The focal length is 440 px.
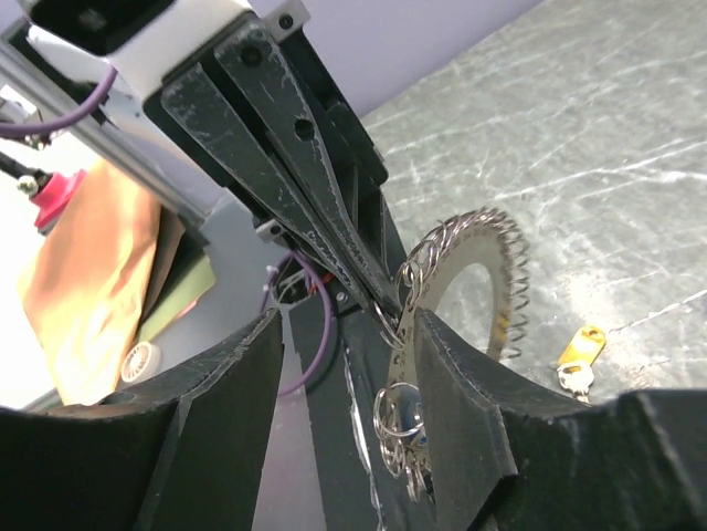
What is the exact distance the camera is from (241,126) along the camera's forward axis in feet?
0.558

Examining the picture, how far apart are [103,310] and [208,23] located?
2.223 feet

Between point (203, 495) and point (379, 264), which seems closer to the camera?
point (203, 495)

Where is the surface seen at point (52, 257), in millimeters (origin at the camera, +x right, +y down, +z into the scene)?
(-599, -12, 832)

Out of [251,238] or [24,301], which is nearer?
[251,238]

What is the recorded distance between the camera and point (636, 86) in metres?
0.476

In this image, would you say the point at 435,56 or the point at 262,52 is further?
the point at 435,56

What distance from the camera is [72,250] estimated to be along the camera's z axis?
0.819 metres

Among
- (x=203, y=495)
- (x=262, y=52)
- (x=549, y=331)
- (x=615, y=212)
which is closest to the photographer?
(x=203, y=495)

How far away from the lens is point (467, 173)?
0.535 meters

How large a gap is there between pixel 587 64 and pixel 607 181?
7.70 inches

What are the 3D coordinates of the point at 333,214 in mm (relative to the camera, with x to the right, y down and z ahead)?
(-11, -20, 174)

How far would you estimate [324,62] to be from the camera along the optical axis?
0.680m

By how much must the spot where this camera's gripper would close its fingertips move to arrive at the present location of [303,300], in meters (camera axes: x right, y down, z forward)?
(-0.069, 0.028, 0.402)

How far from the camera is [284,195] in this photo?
0.175 m

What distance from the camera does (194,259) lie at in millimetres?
733

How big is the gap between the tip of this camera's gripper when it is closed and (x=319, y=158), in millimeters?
66

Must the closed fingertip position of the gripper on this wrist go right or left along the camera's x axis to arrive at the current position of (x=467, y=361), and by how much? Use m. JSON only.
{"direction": "right", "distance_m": 0.029}

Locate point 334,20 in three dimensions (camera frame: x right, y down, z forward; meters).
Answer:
(-0.041, -0.361, 0.641)

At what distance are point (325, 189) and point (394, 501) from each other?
0.997ft

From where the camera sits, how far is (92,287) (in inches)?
29.34

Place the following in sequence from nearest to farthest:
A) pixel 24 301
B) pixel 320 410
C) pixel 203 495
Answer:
pixel 203 495, pixel 320 410, pixel 24 301

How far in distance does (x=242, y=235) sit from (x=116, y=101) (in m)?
0.297

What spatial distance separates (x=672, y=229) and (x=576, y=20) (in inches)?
14.58

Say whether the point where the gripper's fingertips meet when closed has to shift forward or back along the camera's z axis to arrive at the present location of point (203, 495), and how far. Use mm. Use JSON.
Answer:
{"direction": "back", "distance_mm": 72}

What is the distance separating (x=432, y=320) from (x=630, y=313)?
0.998ft

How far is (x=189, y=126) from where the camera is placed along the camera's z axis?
168 millimetres
